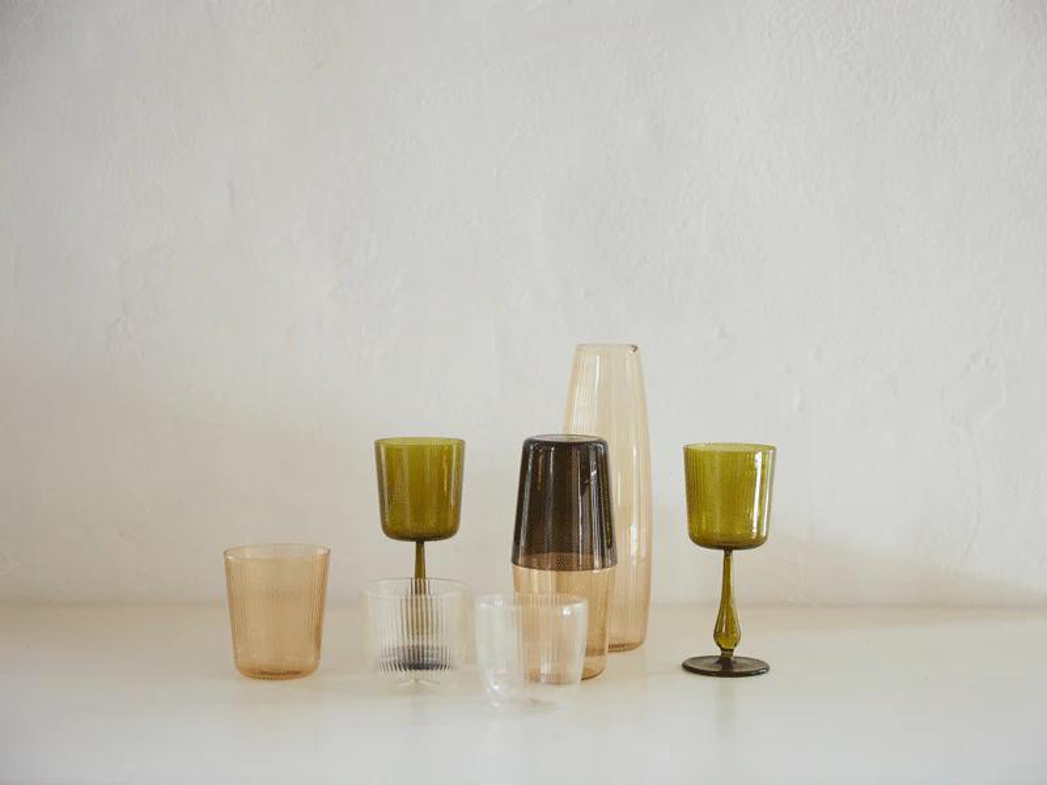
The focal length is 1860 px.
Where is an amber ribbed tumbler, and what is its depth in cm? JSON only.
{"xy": [276, 607], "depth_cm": 131.5}
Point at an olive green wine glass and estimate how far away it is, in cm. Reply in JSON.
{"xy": [728, 530], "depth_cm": 134.1}
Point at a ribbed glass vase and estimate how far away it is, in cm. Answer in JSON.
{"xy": [630, 470], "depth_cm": 143.0}
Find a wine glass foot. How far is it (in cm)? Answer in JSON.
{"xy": [725, 666], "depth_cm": 135.0}
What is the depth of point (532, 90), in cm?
158.5
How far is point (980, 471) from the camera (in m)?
1.591
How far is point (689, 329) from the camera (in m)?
1.587
